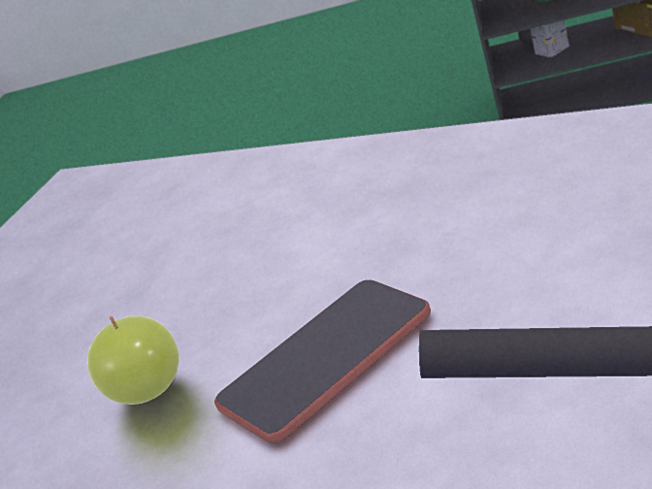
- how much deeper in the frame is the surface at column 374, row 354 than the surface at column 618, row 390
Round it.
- 4 inches
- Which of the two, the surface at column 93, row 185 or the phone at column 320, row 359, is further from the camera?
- the surface at column 93, row 185
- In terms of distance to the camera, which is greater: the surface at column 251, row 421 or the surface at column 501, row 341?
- the surface at column 251, row 421
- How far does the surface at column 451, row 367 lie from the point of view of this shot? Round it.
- 17 inches
